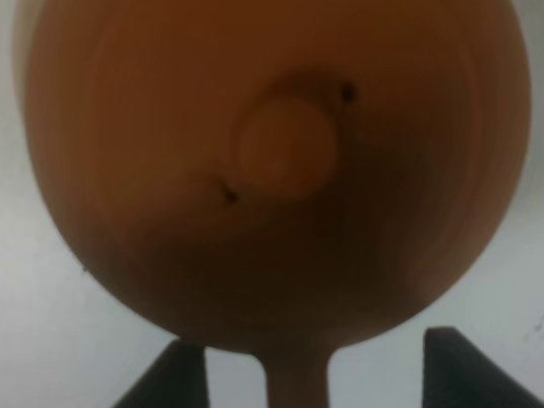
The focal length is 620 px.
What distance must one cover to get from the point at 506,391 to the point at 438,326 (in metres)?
0.087

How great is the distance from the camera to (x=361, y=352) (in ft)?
0.582

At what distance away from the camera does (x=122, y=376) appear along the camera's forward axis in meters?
0.175

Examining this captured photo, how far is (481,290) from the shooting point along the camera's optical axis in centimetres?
17.2

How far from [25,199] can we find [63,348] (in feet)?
0.140

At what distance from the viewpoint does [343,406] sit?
18.2 cm

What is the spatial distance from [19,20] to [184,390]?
0.095 meters

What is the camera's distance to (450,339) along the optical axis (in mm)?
108

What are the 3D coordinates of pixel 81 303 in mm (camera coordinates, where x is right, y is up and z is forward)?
(-51, -27, 168)

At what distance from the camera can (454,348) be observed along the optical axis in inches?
4.09

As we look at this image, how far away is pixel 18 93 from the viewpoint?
15.0 centimetres

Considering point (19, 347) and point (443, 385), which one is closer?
point (443, 385)

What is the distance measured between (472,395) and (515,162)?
0.282 feet

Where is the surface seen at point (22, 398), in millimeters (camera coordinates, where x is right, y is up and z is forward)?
(-69, -54, 176)

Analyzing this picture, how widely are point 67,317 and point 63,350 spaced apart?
10 mm

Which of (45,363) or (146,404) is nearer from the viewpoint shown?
(146,404)

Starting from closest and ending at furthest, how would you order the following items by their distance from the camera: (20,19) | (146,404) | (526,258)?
(146,404), (20,19), (526,258)

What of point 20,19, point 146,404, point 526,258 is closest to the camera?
point 146,404

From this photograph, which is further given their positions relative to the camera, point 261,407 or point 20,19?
point 261,407

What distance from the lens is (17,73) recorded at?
0.148 metres

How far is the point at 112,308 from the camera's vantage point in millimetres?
169

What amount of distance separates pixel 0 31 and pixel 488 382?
0.127 metres

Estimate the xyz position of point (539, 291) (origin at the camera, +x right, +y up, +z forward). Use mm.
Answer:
(75, -24, 173)
